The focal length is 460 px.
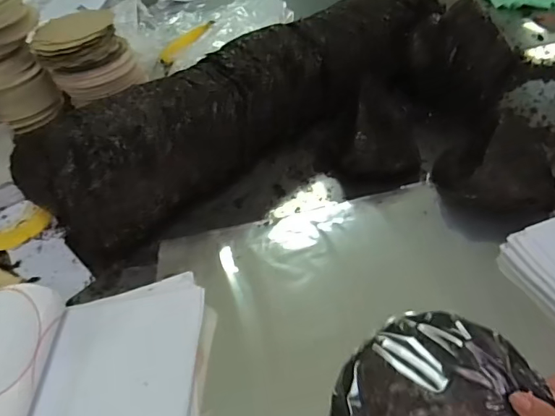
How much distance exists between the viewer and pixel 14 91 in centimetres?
86.6

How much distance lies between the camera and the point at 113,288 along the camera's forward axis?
2.168 ft

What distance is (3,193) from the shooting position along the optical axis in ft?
2.639

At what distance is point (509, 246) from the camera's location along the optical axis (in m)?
0.572

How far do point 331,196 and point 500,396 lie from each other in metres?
0.383

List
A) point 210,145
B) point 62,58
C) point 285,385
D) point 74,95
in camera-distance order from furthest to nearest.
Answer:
1. point 74,95
2. point 62,58
3. point 210,145
4. point 285,385

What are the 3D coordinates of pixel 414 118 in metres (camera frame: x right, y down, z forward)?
(0.258, -0.171, 0.845)

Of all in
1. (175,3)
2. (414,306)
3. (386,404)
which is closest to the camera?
(386,404)

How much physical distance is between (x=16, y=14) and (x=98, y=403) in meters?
0.654

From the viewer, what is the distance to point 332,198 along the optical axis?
2.335ft

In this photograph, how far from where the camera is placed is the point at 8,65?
33.01 inches

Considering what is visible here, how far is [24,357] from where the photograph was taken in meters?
0.533

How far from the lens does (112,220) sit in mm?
623

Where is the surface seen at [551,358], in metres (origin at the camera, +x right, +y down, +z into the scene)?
(0.298, 0.161, 0.514)

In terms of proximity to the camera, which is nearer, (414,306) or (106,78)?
(414,306)

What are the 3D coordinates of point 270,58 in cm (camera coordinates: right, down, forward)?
(-1.2, -24.9, 73.6)

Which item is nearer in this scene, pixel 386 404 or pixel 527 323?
pixel 386 404

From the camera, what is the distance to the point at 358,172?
68.7 centimetres

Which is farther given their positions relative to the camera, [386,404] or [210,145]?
[210,145]

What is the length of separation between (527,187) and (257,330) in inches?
16.32

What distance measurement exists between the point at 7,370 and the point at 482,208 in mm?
597

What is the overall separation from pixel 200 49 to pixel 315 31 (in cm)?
38.8

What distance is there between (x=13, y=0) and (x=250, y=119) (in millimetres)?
498
